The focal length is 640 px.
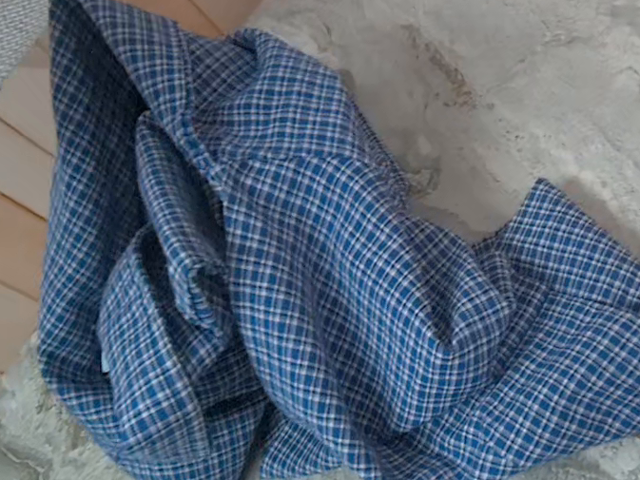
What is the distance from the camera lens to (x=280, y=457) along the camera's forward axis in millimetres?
347

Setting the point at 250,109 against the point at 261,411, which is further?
the point at 261,411

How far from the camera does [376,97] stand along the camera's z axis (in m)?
0.475

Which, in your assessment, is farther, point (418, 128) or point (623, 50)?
point (418, 128)

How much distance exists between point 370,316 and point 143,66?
0.144 meters

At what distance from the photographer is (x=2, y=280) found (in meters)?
0.680

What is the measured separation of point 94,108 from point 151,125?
0.037 metres

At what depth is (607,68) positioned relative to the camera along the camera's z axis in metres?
0.346

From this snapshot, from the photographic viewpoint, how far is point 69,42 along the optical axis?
1.121 feet

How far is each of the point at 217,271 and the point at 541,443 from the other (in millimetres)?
150

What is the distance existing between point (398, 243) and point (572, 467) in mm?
119

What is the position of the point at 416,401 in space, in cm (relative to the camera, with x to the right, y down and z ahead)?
(4.1, 6.3, 26.1)

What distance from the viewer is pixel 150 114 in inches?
12.72

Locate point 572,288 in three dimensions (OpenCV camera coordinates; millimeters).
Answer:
(114, 20, 272)

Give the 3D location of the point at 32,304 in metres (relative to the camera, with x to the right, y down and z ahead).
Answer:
(-0.257, 0.062, 0.700)

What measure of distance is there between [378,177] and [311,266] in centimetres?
4.6

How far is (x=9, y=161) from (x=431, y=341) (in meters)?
0.516

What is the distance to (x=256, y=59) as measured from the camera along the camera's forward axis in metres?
0.337

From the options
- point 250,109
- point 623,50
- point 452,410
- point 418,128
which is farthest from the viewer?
point 418,128

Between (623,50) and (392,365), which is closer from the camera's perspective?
(392,365)

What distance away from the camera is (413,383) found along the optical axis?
26.0cm

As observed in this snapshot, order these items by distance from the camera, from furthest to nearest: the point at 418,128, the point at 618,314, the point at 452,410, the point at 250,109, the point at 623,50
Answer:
1. the point at 418,128
2. the point at 623,50
3. the point at 250,109
4. the point at 452,410
5. the point at 618,314

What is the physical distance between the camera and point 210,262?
0.283 m
